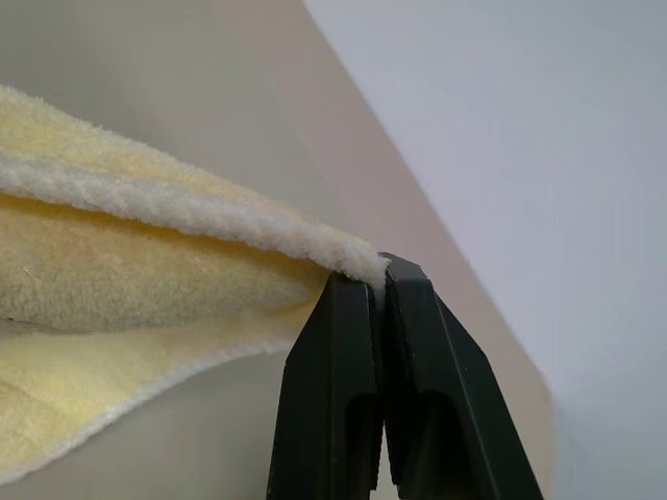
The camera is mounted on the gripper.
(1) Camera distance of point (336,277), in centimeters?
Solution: Its depth is about 7.8 centimeters.
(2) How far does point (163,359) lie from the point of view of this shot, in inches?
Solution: 6.4 inches, roughly.
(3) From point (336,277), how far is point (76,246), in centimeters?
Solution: Approximately 5.1 centimeters.
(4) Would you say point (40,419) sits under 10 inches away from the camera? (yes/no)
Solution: yes
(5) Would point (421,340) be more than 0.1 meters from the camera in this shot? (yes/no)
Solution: no
